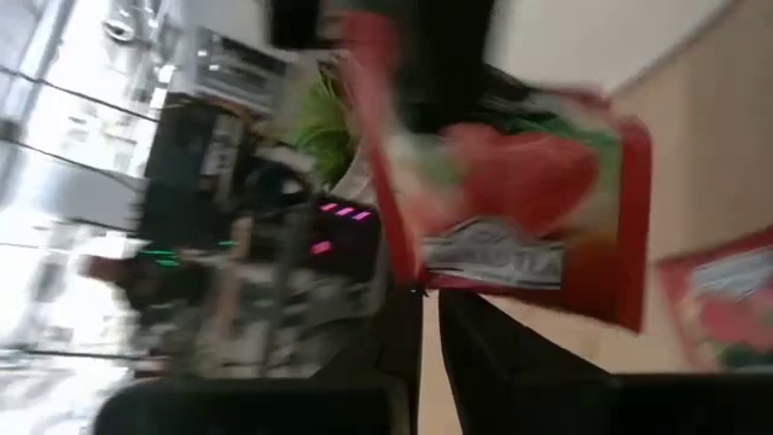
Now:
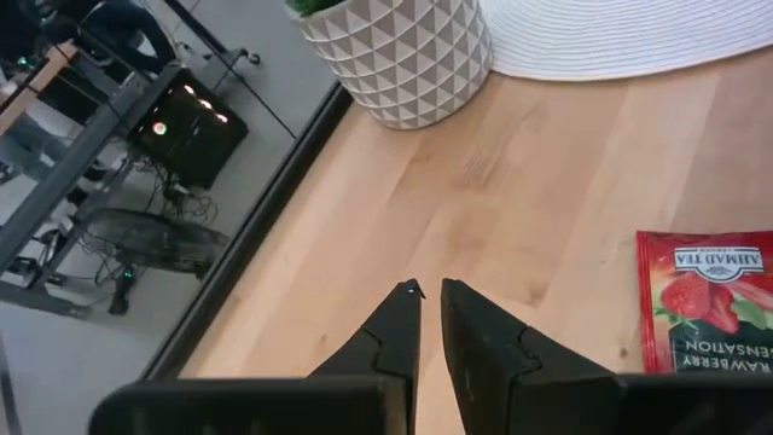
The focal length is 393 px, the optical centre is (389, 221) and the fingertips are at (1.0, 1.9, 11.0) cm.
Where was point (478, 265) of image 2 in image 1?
[532, 318]
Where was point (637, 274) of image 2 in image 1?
[672, 304]
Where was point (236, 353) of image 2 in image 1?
out of view
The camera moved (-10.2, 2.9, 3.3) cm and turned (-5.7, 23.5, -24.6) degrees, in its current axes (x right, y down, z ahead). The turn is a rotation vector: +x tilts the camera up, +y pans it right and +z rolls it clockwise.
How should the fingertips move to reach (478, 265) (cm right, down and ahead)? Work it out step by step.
Match in image 1: (532, 318)
Lens distortion: small
Without the rotation = (532, 318) rotated by (5.7, -23.5, 24.6) degrees = (327, 289)
Shift in x = 327 - 478 = -151 px
Pixels from centre = 327 - 389 = -62 px
Depth = (focal length * move right - pixels from centre * move ahead) / shift = (393 * (-10.2) - (-62) * 3.3) / (-151) = (-4008.6 - (-204.6)) / (-151) = -3804 / (-151) = 25.2 cm
Right of the camera = (x - centre x) * depth / focal length = (478 - 389) * 25.2 / 393 = 5.7 cm
Down from the camera = (y - centre y) * depth / focal length = (265 - 221) * 25.2 / 393 = 2.8 cm
Offset = (right, down, depth) - fingertips = (5.7, 2.8, 25.2) - (1.0, 1.9, 11.0) = (4.7, 0.9, 14.2) cm
Between the fingers? no
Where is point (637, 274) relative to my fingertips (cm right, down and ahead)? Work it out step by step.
Match in image 1: (672, 304)
Lens distortion: small
Without the rotation = (672, 304) rotated by (5.7, -23.5, 24.6) degrees = (435, 315)
Shift in x = 435 - 637 = -202 px
Pixels from centre = 435 - 389 = 46 px
Depth = (focal length * move right - pixels from centre * move ahead) / shift = (393 * (-10.2) - 46 * 3.3) / (-202) = (-4008.6 - 151.8) / (-202) = -4160.4 / (-202) = 20.6 cm
Right of the camera: about 13.2 cm
Down from the camera: about 2.8 cm
Offset = (right, down, depth) - fingertips = (13.2, 2.8, 20.6) - (1.0, 1.9, 11.0) = (12.2, 0.9, 9.6) cm
Between the fingers? no
